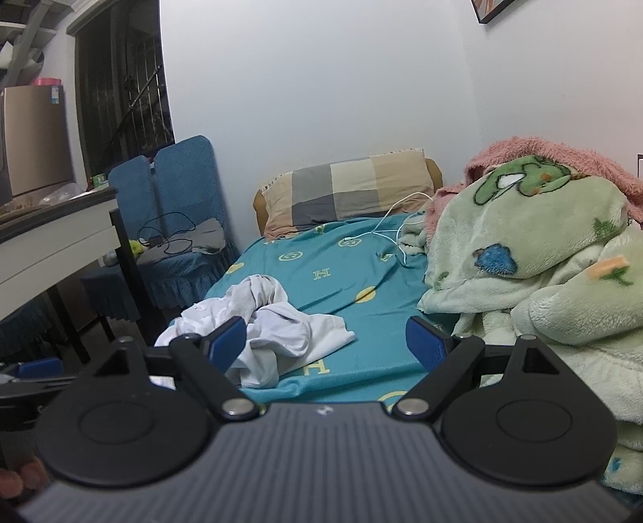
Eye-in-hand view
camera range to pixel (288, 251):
0.97 m
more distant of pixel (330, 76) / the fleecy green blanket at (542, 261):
pixel (330, 76)
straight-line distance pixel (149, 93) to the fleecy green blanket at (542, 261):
1.98 m
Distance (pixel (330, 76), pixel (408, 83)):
0.38 m
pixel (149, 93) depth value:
1.41 m
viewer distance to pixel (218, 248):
1.23 m
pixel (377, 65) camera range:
1.23 m
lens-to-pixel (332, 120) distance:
1.33 m
